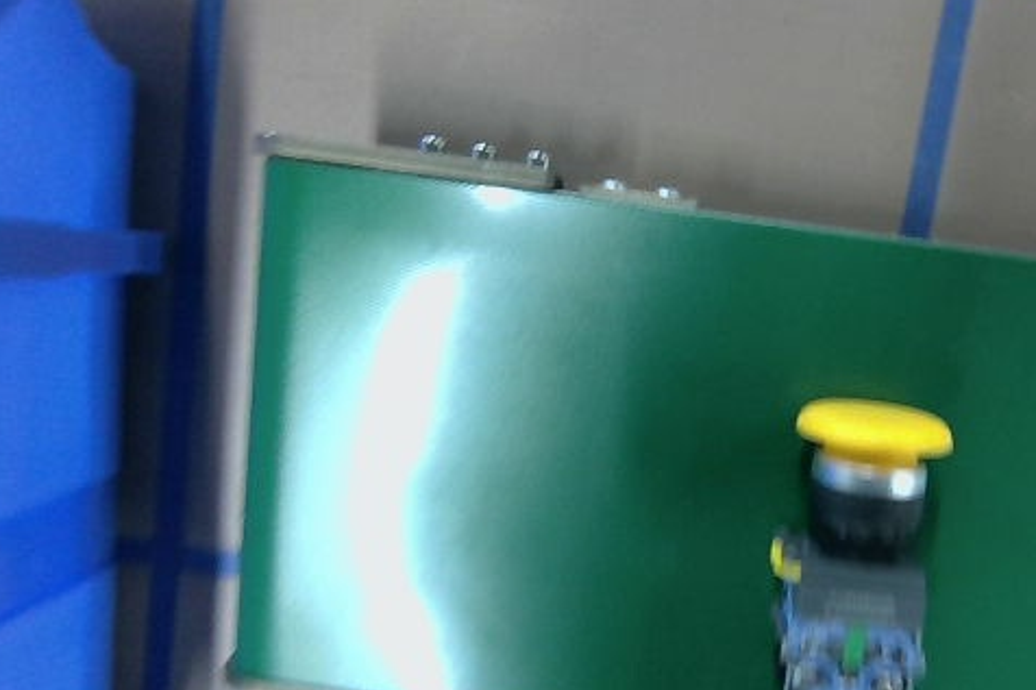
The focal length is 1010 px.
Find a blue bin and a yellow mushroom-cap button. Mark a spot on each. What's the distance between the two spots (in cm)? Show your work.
Blue bin: pixel (44, 90), depth ~ 27.8 cm
Yellow mushroom-cap button: pixel (858, 432), depth ~ 26.8 cm
Gap in the image plane ~ 24.2 cm
Depth gap = 27.8 - 26.8 = 1.0 cm
Distance = sqrt(gap in the image plane**2 + depth gap**2) = sqrt(24.2**2 + 1.0**2) = 24.2 cm
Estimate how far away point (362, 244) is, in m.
0.272
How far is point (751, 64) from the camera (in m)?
0.330
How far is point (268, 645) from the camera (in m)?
0.289
